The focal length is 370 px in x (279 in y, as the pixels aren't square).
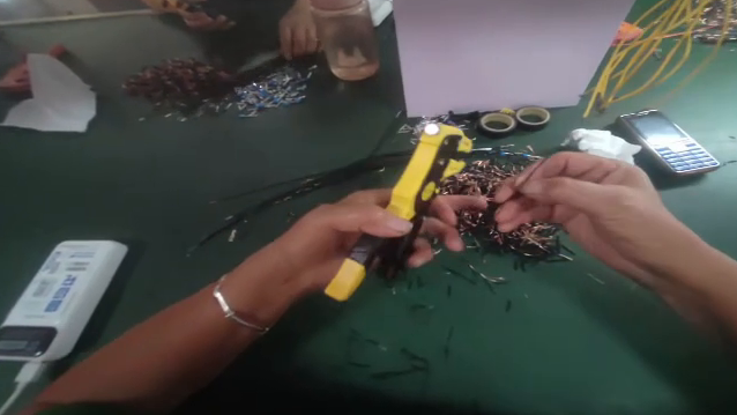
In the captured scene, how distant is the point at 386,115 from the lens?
1.646 ft

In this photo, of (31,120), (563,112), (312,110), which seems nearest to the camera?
(563,112)

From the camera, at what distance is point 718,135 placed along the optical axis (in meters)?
0.414

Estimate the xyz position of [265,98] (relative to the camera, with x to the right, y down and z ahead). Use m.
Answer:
(-0.162, -0.227, 0.573)

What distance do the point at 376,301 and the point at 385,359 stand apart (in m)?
0.064

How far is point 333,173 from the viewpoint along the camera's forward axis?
0.468 metres

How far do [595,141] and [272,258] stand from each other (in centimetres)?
39.2

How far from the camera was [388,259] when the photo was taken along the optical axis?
303 mm

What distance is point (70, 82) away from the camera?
64.8 centimetres

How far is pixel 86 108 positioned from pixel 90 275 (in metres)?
0.406

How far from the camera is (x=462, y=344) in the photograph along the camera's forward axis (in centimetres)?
33.8

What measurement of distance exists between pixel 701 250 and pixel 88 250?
21.99 inches

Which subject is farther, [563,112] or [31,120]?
[31,120]

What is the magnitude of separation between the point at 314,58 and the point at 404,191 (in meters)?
0.509

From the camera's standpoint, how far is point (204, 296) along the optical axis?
29.8 cm

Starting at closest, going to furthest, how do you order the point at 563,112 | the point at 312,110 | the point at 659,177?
the point at 659,177
the point at 563,112
the point at 312,110

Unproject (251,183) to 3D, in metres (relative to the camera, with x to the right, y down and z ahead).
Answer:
(-0.149, -0.043, 0.487)

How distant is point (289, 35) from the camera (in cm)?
59.6

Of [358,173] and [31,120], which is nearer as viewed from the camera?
[358,173]

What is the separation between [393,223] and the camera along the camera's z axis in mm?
230

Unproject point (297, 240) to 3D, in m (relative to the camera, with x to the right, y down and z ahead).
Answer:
(-0.048, 0.029, 0.265)

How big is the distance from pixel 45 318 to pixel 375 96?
0.501 m
